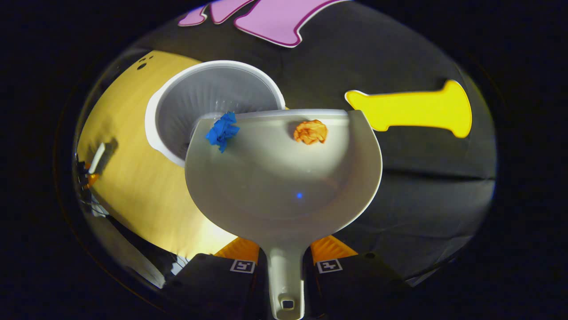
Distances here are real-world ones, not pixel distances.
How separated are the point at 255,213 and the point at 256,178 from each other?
0.044 metres

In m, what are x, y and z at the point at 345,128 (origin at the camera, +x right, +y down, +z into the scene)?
(0.075, -0.050, 0.160)

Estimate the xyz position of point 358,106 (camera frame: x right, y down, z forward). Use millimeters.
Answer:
(176, -155, 282)

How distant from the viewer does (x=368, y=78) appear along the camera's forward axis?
0.189 metres

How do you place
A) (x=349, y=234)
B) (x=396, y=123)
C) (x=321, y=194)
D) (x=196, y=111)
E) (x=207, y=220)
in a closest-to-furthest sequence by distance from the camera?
1. (x=321, y=194)
2. (x=396, y=123)
3. (x=196, y=111)
4. (x=207, y=220)
5. (x=349, y=234)

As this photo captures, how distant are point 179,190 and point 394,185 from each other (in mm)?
798

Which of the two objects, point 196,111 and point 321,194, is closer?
point 321,194

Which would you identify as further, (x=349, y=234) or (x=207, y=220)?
(x=349, y=234)

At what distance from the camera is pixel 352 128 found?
6.23 inches

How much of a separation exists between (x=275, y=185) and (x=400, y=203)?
63.1 centimetres

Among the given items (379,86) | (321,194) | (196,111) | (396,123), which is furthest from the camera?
(196,111)

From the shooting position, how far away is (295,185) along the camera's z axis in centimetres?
15.4

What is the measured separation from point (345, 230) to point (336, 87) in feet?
2.273

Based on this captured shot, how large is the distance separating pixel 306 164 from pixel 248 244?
111mm

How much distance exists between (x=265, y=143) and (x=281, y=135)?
0.071 feet

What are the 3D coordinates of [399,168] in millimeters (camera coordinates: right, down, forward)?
(451, 23, 427)

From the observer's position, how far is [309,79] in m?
0.273

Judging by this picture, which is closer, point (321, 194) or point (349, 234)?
point (321, 194)

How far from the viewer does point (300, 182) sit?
0.508 ft

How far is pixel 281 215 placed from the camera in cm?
13.9

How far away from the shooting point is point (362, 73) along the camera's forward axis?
185 millimetres

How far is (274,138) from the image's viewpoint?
0.164 meters

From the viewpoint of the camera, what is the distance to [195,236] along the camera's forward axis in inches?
13.13
